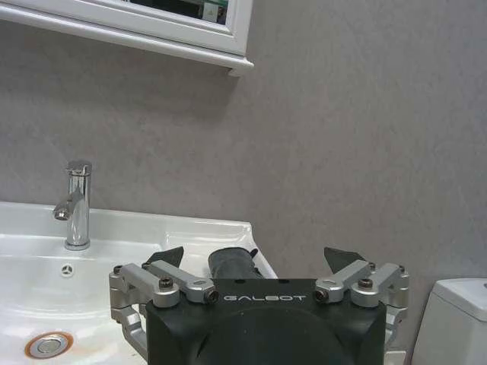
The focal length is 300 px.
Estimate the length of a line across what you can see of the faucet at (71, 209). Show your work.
Actual size ≈ 19.7 cm
Edges: (70, 249), (73, 160)
Apparent size = sqrt((73 - 70)^2 + (249 - 160)^2) = 89 px
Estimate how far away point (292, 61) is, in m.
0.757
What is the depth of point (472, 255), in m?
1.029
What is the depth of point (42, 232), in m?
0.670
